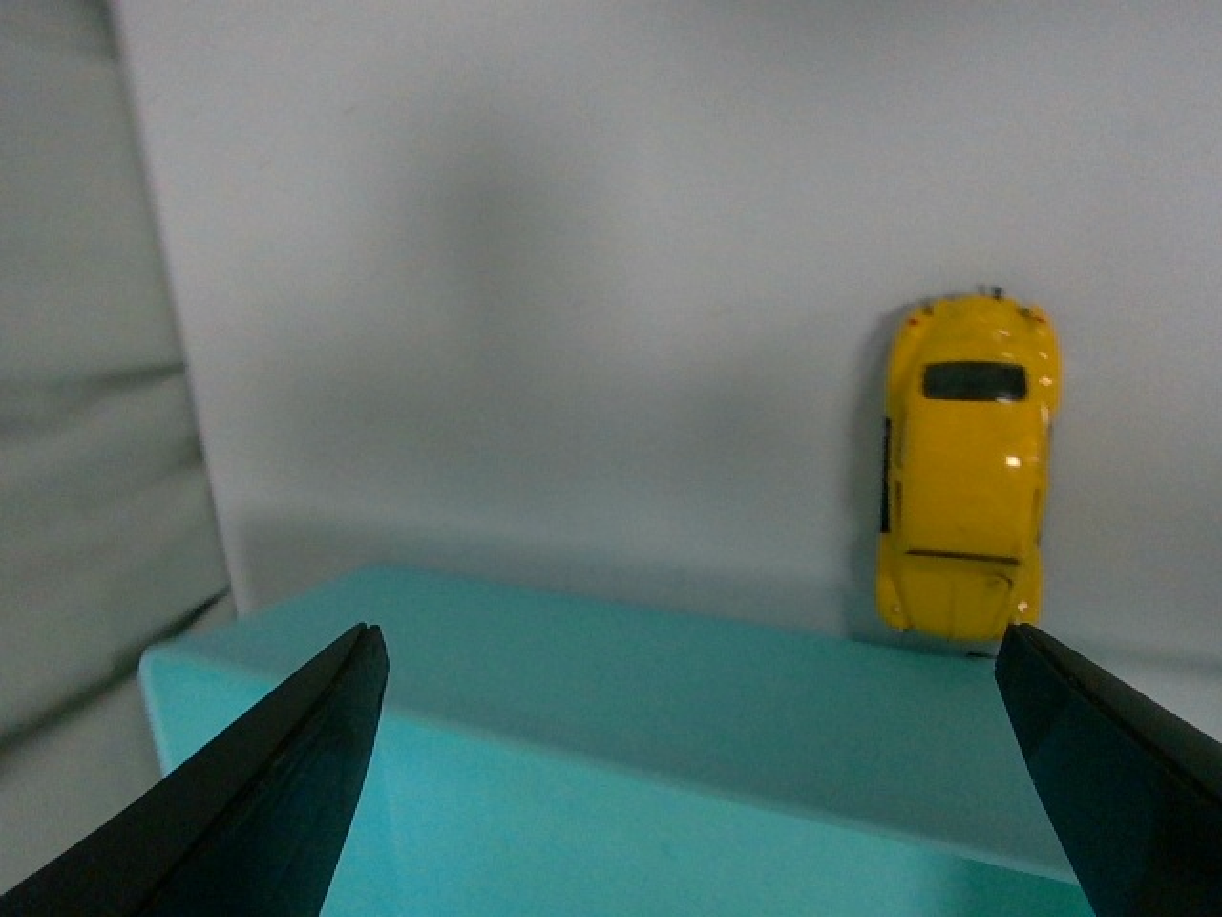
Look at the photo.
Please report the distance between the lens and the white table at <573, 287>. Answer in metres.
About 0.273 m
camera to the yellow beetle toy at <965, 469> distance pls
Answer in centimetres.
About 19.8 cm
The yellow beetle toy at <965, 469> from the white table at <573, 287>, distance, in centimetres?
About 14.5 cm
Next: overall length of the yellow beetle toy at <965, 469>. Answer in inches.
About 4.0 in
